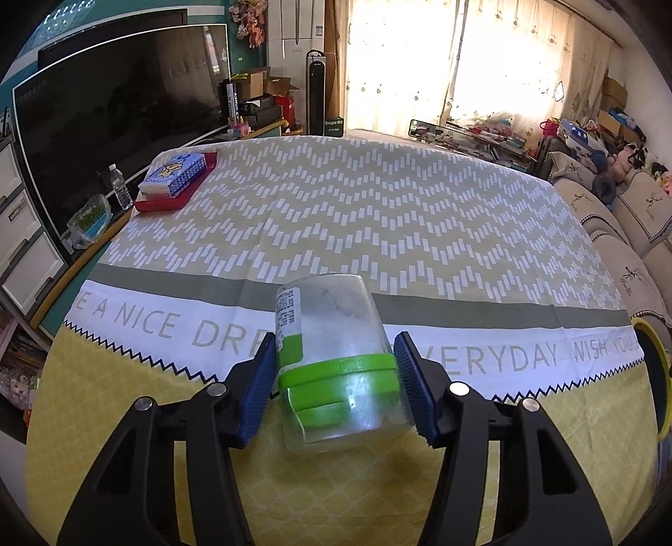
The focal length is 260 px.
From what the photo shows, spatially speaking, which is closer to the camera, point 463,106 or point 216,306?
point 216,306

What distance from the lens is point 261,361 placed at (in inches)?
3.57

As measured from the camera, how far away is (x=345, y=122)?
2.393 m

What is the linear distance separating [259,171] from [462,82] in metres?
2.605

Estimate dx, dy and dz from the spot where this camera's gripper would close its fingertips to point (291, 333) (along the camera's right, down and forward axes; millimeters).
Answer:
(-16, -13, -33)

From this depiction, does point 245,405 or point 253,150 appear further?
point 253,150

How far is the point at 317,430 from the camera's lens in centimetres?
7.6

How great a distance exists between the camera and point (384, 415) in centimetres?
7.9

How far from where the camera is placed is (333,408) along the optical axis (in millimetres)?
78

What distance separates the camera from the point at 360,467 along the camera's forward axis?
96mm

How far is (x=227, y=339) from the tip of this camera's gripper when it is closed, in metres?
0.062

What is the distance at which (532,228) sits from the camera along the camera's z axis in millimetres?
232

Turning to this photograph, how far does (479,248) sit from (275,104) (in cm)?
211.5

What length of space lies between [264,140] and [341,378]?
0.311 m

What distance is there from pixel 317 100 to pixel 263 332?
2.327 meters

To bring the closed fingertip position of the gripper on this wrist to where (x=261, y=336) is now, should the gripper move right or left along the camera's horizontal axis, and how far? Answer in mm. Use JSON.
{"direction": "left", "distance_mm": 41}

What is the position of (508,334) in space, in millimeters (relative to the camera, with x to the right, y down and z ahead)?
(119, 39, 144)

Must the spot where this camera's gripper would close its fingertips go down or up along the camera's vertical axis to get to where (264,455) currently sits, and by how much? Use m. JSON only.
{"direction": "down", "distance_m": 0.050}

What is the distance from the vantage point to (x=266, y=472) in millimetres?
92

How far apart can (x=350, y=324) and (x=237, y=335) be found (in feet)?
0.257

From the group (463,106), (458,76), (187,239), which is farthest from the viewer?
(463,106)

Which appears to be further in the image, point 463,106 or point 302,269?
point 463,106

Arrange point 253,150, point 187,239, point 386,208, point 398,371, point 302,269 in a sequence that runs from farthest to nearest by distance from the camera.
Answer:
point 253,150 → point 386,208 → point 187,239 → point 302,269 → point 398,371

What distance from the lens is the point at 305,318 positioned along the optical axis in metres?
0.099

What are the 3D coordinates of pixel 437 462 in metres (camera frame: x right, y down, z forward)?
(0.051, 0.091, 0.095)

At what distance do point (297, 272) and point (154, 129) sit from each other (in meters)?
1.581

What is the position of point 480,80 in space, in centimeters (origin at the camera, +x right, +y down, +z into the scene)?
(139.5, -186.9, 160.9)
